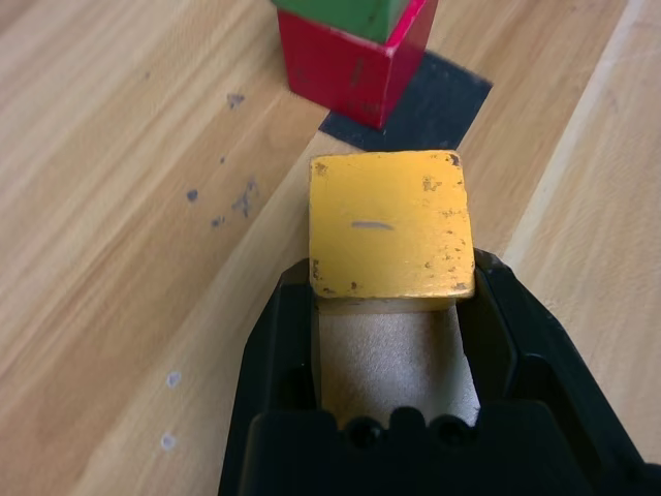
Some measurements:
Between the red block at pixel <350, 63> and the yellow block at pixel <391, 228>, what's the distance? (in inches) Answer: Around 2.3 in.
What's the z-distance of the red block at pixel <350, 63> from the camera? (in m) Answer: Roughly 0.131 m.
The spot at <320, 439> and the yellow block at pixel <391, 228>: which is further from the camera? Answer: Farther: the yellow block at pixel <391, 228>
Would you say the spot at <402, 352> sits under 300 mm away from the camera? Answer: Yes
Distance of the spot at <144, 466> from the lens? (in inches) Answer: It's 4.7 in away.
